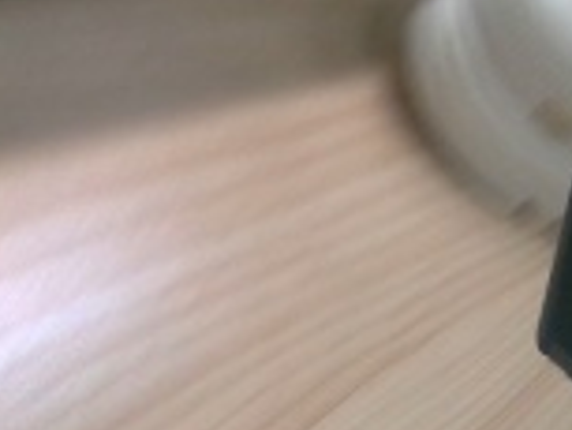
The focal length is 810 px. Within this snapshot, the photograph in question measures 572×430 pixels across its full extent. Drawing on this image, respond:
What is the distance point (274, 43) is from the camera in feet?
0.993

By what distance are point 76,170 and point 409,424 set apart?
11.3cm

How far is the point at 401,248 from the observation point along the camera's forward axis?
277mm

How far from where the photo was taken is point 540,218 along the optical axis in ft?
1.084

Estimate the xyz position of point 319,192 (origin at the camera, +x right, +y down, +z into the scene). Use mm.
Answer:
(10, -7, 268)

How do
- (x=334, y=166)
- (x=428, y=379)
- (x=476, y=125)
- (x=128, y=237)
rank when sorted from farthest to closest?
(x=476, y=125) → (x=334, y=166) → (x=428, y=379) → (x=128, y=237)

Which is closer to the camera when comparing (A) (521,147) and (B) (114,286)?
(B) (114,286)

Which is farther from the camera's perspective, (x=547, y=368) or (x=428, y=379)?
(x=547, y=368)

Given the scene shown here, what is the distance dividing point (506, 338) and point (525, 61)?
0.300ft

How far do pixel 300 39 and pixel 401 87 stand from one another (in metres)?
0.049

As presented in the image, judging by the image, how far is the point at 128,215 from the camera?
213mm

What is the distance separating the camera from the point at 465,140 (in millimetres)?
305

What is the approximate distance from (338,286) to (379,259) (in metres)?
0.024

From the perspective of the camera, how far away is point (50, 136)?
210 millimetres

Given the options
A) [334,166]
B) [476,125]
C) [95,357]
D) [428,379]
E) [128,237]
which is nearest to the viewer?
[95,357]

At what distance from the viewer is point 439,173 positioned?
1.043 feet

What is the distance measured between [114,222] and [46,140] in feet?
0.095

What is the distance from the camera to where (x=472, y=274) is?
293mm

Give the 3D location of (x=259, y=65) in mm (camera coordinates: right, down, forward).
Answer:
(-10, -52, 288)

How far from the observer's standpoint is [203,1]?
0.950ft

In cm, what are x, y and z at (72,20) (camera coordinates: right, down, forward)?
(-6.5, -6.0, 24.2)

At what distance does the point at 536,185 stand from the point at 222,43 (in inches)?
4.76

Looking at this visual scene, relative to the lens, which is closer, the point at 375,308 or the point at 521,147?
the point at 375,308
